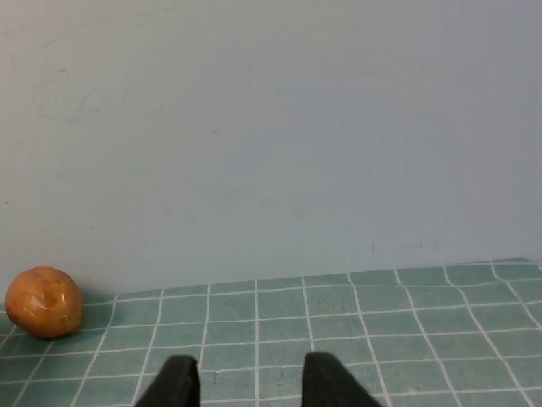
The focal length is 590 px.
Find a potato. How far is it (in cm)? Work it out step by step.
Pixel: (44, 303)
Edges: (4, 302), (82, 302)
Span in pixels = 82 - 4 = 78 px
Real span: about 7.2 cm
Distance from the camera = focal length * real span / span in pixels = 590 * 7.2 / 78 = 54.5 cm
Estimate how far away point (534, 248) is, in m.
0.589
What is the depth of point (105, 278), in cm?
61.6
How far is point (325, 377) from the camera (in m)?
0.102
